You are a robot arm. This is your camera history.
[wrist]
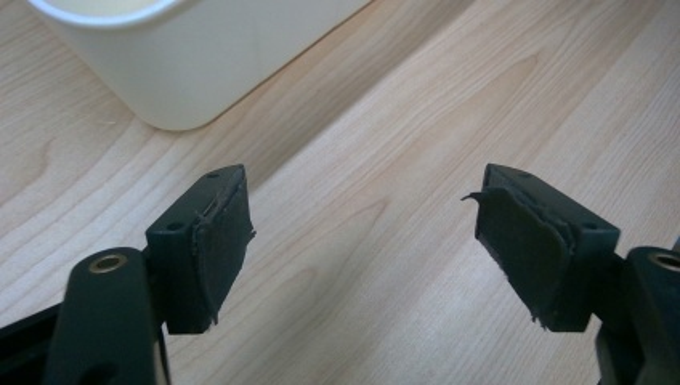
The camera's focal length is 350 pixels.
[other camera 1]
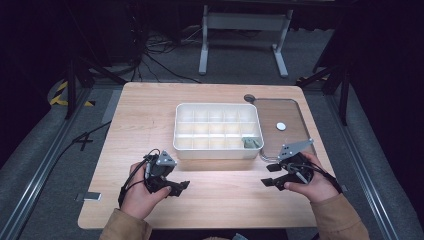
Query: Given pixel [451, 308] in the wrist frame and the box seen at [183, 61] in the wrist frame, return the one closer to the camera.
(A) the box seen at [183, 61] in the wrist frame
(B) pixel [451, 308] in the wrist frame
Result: A
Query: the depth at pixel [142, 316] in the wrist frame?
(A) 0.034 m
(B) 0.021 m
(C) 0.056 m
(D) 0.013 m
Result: C
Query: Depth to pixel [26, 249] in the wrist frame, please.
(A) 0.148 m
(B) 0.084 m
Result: A
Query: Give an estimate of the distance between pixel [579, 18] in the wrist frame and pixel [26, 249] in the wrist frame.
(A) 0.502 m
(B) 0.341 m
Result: B
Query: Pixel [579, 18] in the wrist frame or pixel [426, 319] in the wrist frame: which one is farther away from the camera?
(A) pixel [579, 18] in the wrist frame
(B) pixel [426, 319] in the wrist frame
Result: A
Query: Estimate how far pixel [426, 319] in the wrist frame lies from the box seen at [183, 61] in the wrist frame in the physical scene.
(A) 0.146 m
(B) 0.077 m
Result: A
